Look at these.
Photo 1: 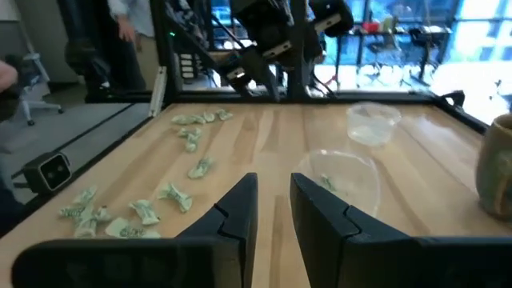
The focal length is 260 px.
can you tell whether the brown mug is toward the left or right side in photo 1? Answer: right
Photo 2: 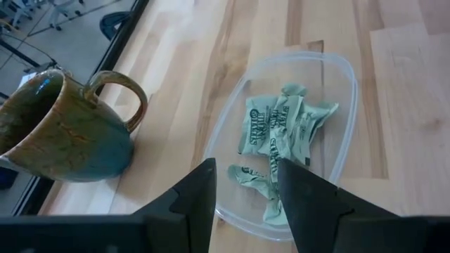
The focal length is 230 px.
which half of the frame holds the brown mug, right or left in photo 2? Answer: left
